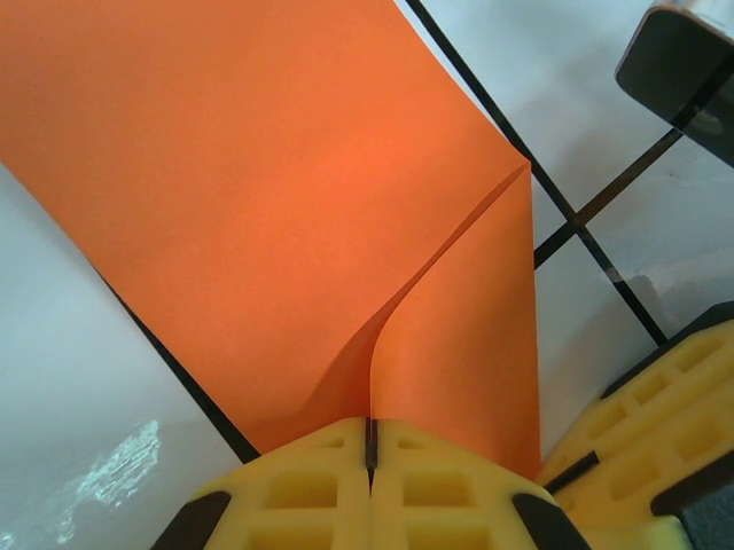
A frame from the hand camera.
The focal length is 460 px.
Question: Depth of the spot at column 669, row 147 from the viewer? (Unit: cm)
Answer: 13.9 cm

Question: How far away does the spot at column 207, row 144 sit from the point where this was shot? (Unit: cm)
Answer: 9.9 cm

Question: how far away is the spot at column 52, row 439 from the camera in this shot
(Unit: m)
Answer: 0.082 m

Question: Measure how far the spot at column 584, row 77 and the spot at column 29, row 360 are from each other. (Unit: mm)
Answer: 156 mm

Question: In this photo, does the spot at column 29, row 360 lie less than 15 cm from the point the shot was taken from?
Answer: Yes

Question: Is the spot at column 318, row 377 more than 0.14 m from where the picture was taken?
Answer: No

